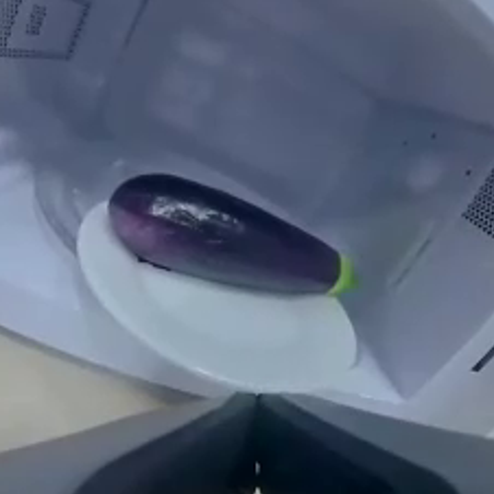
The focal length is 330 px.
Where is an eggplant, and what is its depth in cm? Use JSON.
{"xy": [219, 234], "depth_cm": 14.5}
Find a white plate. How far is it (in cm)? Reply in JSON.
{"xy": [180, 335], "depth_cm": 13.4}
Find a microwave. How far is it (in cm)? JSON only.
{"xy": [210, 12], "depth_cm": 29.0}
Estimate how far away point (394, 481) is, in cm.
5.8
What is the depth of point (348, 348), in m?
0.152
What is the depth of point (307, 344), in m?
0.149
